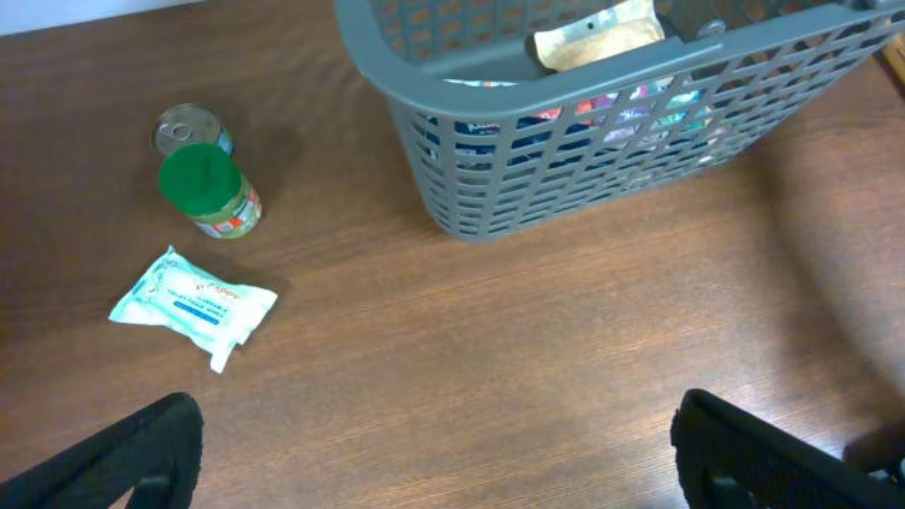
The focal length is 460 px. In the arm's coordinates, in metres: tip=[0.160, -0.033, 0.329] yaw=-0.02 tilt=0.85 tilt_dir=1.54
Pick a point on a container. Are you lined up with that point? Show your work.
Container: at (205, 185)
Going straight down, the gripper lands at: (446, 440)
Gap right in the image ≈ -0.221 m
Gap up in the image ≈ 0.211 m
Image right, in the arm's axes = (cos(yaw), sin(yaw)) = (cos(-0.02), sin(-0.02)) = (1.000, -0.020)
Image up, in the arm's axes = (-sin(yaw), cos(yaw)) = (0.020, 1.000)
Move = gap right * image right + gap up * image up = -0.221 * (1.000, -0.020) + 0.211 * (0.020, 1.000) = (-0.217, 0.215) m
Goal = tip + move = (0.160, -0.033) + (-0.217, 0.215) = (-0.057, 0.182) m
Length of the move = sqrt((-0.217)^2 + 0.215^2) = 0.305 m
Lined up (within 0.02 m)? 0.305 >= 0.02, so no
